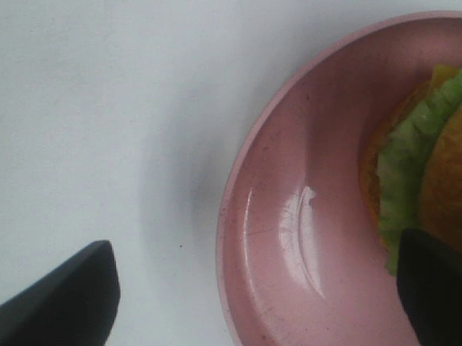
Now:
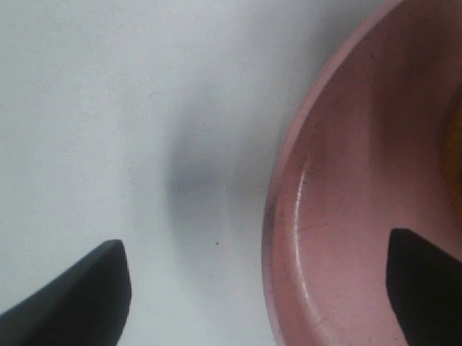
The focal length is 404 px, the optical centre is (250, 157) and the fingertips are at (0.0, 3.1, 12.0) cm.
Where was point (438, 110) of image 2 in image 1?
[356, 141]
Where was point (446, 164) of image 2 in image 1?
[363, 182]
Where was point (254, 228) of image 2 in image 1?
[211, 233]
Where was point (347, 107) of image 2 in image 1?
[286, 136]
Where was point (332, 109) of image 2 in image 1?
[276, 137]
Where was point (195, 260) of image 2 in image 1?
[162, 261]
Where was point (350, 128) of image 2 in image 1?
[289, 152]
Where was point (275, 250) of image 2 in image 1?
[228, 251]
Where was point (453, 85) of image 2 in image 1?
[369, 121]
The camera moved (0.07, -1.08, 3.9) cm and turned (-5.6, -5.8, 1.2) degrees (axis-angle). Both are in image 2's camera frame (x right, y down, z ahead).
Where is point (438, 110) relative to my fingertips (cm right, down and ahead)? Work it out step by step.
In image 1: (356, 141)
Lens distortion: small
Corrected for the turn = (356, 141) rotated by (5.6, 5.8, -1.2) degrees = (401, 97)
Shift in x = 401 − 438 = -37 px
Pixels from centre = 401 − 250 = 151 px
Depth = (focal length × move right − pixels from centre × move ahead) ÷ shift = (404 × 0.07 − 151 × 3.9) ÷ (-37) = (28.28 − 588.9) ÷ (-37) = -560.62 ÷ (-37) = 15.2 cm
Right of the camera = (x − centre x) × depth ÷ focal length = (438 − 250) × 15.2 ÷ 404 = 7.1 cm
Down from the camera = (y − centre y) × depth ÷ focal length = (110 − 157) × 15.2 ÷ 404 = -1.8 cm
Offset = (right, down, depth) − fingertips = (7.1, -1.8, 15.2) − (0.0, 3.1, 12.0) = (7.1, -4.9, 3.2) cm
Would closing now pinch that exact spot? no
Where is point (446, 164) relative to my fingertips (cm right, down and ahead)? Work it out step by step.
In image 1: (363, 182)
Lens distortion: small
Corrected for the turn = (363, 182) rotated by (5.6, 5.8, -1.2) degrees = (409, 140)
Shift in x = 409 − 446 = -37 px
Pixels from centre = 409 − 250 = 159 px
Depth = (focal length × move right − pixels from centre × move ahead) ÷ shift = (404 × 0.07 − 159 × 3.9) ÷ (-37) = (28.28 − 620.1) ÷ (-37) = -591.82 ÷ (-37) = 16.0 cm
Right of the camera = (x − centre x) × depth ÷ focal length = (446 − 250) × 16.0 ÷ 404 = 7.8 cm
Down from the camera = (y − centre y) × depth ÷ focal length = (164 − 157) × 16.0 ÷ 404 = 0.3 cm
Offset = (right, down, depth) − fingertips = (7.8, 0.3, 16.0) − (0.0, 3.1, 12.0) = (7.8, -2.8, 4.0) cm
Would closing now pinch that exact spot? no
